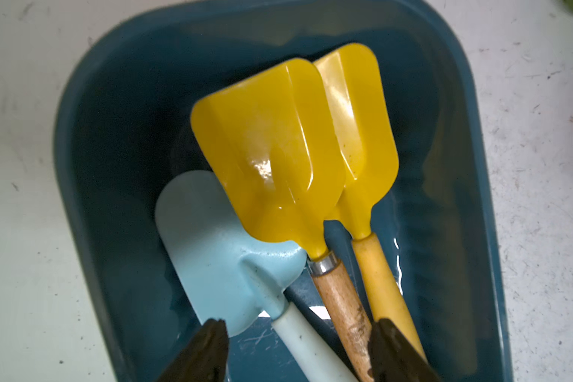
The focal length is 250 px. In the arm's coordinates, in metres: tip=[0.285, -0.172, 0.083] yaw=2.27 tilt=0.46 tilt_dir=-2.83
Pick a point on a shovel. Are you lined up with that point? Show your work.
Shovel: at (236, 273)
Going straight down, the gripper lands at: (281, 271)
Error right in the image ≈ -0.027 m
Error up in the image ≈ 0.001 m
Image right, in the arm's axes = (cos(yaw), sin(yaw)) = (cos(2.27), sin(2.27)) = (-0.644, 0.765)
Image up, in the arm's axes = (-sin(yaw), cos(yaw)) = (-0.765, -0.644)
Move = error right × image right + error up × image up = -0.027 × (-0.644, 0.765) + 0.001 × (-0.765, -0.644) = (0.017, -0.021) m
New position = tip + move = (0.285, -0.172) + (0.017, -0.021) = (0.302, -0.193) m
Distance to move = √(0.017² + (-0.021)²) = 0.027 m
Lined up (within 0.02 m)? 0.027 ≥ 0.02, so no
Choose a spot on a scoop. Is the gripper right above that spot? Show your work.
Scoop: at (260, 124)
Going straight down, the gripper lands at: (281, 271)
Error right in the image ≈ -0.012 m
Error up in the image ≈ 0.078 m
Image right, in the arm's axes = (cos(yaw), sin(yaw)) = (cos(2.27), sin(2.27)) = (-0.644, 0.765)
Image up, in the arm's axes = (-sin(yaw), cos(yaw)) = (-0.765, -0.644)
Move = error right × image right + error up × image up = -0.012 × (-0.644, 0.765) + 0.078 × (-0.765, -0.644) = (-0.052, -0.059) m
New position = tip + move = (0.285, -0.172) + (-0.052, -0.059) = (0.233, -0.231) m
Distance to move = √((-0.052)² + (-0.059)²) = 0.079 m
Lined up (within 0.02 m)? 0.079 ≥ 0.02, so no
